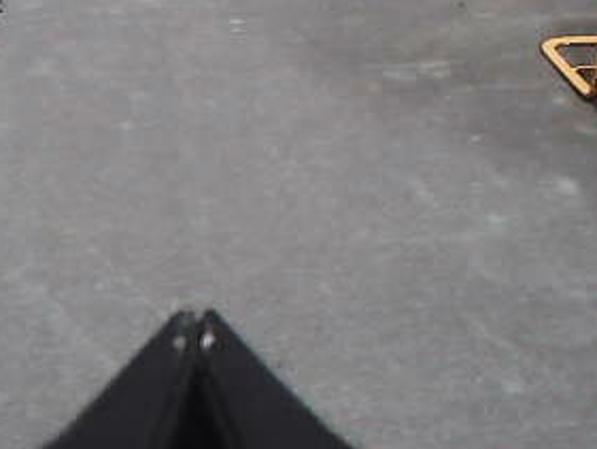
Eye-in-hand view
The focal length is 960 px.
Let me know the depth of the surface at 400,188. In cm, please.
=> 36.4 cm
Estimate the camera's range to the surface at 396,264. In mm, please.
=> 329 mm
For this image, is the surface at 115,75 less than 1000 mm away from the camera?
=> Yes
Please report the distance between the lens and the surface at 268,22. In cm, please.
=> 46.7 cm
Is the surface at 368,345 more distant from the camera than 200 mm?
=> Yes
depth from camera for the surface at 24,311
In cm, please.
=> 29.4 cm
